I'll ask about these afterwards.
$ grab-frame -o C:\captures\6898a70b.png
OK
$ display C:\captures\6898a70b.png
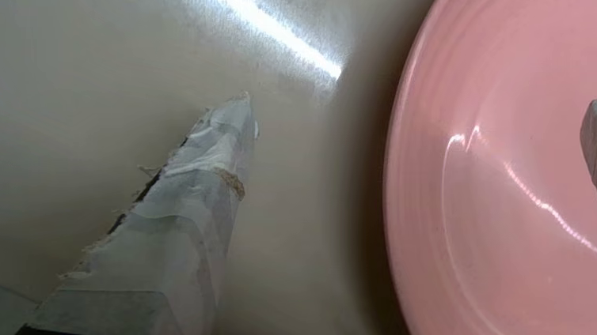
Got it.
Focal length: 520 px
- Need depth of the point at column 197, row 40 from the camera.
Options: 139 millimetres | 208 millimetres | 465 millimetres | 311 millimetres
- 139 millimetres
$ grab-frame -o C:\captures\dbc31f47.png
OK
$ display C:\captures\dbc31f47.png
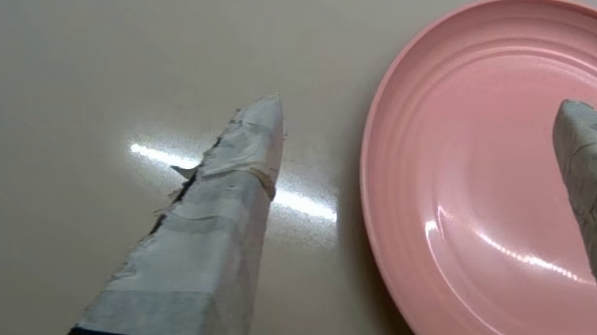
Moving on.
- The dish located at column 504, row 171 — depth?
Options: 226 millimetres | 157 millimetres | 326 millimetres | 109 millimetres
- 226 millimetres
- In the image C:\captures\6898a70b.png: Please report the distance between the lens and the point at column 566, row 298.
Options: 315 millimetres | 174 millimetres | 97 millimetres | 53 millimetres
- 174 millimetres
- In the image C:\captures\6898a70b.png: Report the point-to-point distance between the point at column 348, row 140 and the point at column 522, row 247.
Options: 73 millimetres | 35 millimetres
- 73 millimetres
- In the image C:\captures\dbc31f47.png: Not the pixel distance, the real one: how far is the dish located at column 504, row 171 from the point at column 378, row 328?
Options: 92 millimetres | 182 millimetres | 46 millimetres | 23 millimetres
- 92 millimetres
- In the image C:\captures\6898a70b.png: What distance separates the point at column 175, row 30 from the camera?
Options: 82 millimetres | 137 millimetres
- 137 millimetres
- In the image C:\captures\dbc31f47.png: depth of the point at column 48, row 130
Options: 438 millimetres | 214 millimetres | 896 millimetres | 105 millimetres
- 214 millimetres
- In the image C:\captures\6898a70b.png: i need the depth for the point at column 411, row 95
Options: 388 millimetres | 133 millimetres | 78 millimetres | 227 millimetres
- 133 millimetres
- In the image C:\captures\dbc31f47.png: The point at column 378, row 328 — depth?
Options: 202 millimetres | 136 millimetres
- 202 millimetres
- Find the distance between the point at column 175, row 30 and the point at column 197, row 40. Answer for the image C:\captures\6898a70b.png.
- 6 millimetres
